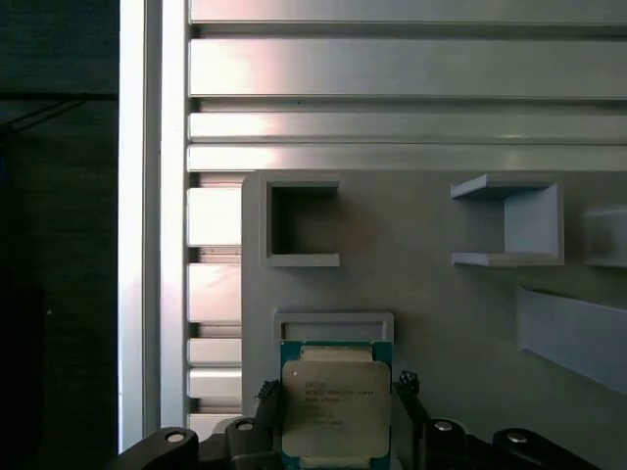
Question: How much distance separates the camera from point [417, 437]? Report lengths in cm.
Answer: 11.5 centimeters

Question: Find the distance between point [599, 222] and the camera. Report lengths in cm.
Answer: 18.9 centimeters

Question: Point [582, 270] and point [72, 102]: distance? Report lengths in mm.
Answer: 1084 millimeters

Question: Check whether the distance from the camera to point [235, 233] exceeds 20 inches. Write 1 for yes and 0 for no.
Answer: 0

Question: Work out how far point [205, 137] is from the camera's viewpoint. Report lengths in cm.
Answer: 20.6 centimeters

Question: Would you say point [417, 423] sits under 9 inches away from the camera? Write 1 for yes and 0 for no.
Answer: 1

